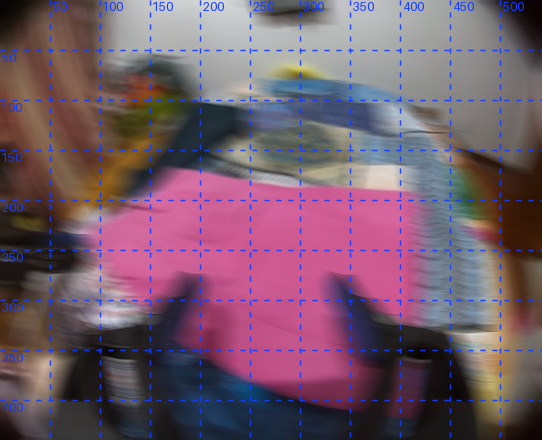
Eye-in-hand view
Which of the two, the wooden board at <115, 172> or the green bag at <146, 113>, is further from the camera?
green bag
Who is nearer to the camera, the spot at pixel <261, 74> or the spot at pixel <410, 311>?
spot at pixel <410, 311>
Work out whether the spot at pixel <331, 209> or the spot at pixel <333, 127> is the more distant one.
spot at pixel <333, 127>
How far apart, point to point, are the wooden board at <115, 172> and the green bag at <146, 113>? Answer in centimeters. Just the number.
86.6
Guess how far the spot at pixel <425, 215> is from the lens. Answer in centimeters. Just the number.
21.7
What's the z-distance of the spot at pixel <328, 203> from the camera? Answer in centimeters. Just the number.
25.2
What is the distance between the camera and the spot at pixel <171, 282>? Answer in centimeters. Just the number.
14.6
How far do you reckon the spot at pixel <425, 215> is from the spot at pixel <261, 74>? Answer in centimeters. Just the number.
145.3
